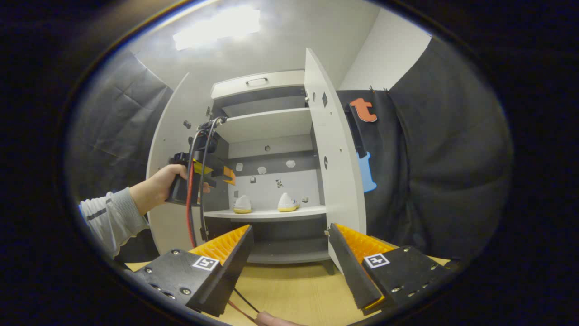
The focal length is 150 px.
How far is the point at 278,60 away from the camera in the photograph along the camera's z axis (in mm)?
1397

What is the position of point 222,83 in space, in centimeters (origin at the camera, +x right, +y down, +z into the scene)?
(-39.3, -55.0, 64.5)

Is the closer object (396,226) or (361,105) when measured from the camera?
(396,226)

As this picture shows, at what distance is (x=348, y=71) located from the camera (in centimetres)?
165.0

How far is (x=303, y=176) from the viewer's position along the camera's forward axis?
0.778 meters

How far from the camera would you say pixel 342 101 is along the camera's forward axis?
3.431 ft

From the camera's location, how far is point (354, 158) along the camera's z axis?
237 mm

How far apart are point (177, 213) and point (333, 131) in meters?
0.517

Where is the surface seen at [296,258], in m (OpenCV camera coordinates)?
(0.022, 0.368, 0.419)

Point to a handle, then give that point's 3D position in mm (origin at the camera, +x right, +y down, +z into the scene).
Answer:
(256, 81), at (-178, -506, 630)

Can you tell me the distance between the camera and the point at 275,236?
679 mm

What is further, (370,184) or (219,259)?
(370,184)

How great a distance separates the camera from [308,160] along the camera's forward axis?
31.52 inches

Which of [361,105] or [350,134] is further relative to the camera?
[361,105]

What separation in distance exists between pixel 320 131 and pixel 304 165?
0.377 metres

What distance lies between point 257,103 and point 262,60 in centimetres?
131.7

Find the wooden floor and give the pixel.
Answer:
(289, 289)

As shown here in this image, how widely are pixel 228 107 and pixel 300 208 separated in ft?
2.370

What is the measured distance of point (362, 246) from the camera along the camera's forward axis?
0.091 metres
